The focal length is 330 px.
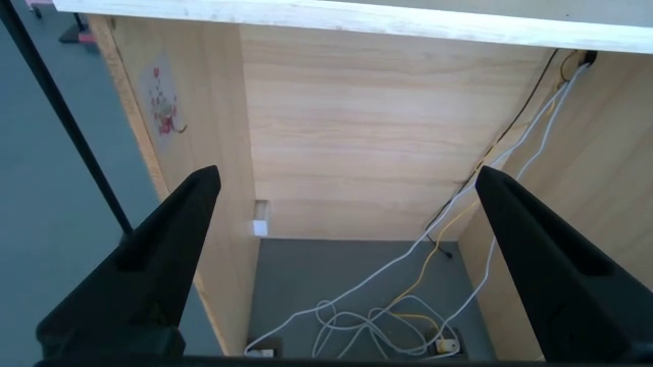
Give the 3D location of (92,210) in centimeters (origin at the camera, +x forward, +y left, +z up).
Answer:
(122.0, 82.8, -6.6)

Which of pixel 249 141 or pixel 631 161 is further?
pixel 249 141

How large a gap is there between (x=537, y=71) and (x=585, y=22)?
715 millimetres

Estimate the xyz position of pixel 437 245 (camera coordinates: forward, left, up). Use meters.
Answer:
(1.284, -0.409, -0.199)

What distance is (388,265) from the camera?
121.6 centimetres

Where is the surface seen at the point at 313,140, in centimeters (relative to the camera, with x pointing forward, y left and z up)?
(92.8, 3.5, 13.8)

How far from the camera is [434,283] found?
46.81 inches

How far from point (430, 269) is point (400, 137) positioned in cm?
53.4

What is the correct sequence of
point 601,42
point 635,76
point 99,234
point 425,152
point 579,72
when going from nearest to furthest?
1. point 601,42
2. point 635,76
3. point 579,72
4. point 425,152
5. point 99,234

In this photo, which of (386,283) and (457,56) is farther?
(386,283)

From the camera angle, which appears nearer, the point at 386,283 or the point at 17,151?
the point at 386,283

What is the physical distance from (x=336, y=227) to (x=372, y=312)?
0.992 ft

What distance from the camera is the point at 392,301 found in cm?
113.9

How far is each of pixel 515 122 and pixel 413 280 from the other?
596 mm

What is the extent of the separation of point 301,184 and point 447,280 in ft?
2.02

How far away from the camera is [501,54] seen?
0.79 metres

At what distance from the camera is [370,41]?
0.75 meters

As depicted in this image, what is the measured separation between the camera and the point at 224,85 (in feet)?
1.95

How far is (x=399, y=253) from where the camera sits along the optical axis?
125.0cm

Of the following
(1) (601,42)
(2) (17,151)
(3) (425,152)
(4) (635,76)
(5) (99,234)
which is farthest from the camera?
(2) (17,151)

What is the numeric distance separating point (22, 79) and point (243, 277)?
1584 mm

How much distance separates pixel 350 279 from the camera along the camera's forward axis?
46.14 inches

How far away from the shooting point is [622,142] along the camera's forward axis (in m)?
0.69
